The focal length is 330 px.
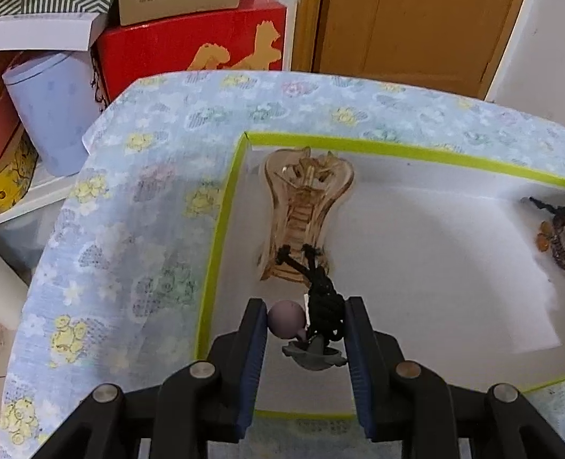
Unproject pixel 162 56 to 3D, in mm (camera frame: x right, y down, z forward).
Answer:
(-245, -342, 561)

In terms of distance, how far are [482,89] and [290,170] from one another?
1409 millimetres

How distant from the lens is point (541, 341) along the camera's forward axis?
0.467 ft

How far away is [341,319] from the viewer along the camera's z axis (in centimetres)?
11.4

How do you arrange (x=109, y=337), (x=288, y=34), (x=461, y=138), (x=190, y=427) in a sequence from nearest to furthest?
1. (x=190, y=427)
2. (x=109, y=337)
3. (x=461, y=138)
4. (x=288, y=34)

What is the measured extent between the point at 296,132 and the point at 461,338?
0.187 meters

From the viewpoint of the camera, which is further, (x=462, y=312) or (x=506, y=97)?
(x=506, y=97)

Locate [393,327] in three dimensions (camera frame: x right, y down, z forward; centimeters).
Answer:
(5.4, 4.9, 15.1)

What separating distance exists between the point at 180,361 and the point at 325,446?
7.5 cm

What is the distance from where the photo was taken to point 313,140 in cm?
19.0

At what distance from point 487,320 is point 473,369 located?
0.106 ft

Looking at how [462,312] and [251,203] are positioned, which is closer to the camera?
[462,312]

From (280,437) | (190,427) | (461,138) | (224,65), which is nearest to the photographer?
(190,427)

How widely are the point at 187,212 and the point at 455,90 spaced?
1.288 metres

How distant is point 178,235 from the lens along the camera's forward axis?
0.592ft

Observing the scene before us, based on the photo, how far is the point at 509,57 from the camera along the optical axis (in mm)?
1001

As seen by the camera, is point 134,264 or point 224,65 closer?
point 134,264

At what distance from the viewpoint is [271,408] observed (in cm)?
12.6

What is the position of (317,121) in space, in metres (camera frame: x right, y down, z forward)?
(0.028, -0.089, 0.258)

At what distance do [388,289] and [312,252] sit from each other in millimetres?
60

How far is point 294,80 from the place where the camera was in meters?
0.299

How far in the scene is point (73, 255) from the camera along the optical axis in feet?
0.549

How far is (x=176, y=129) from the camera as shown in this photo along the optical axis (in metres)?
0.243
